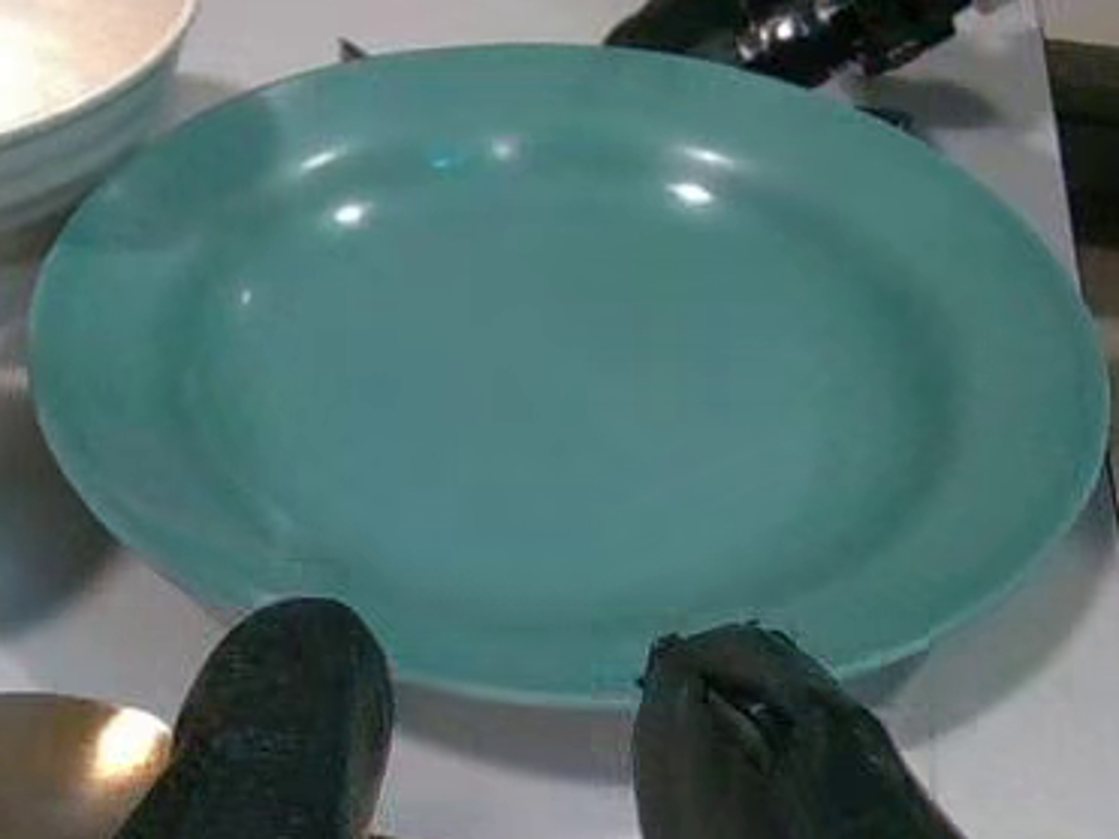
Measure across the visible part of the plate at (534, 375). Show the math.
Physical span ≈ 22.5 cm
Edges: (34, 375), (1102, 375)
Span in the image = 1102 − 34 = 1068 px
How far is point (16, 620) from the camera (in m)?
0.259
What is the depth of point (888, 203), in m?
0.314
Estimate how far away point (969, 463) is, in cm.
25.6
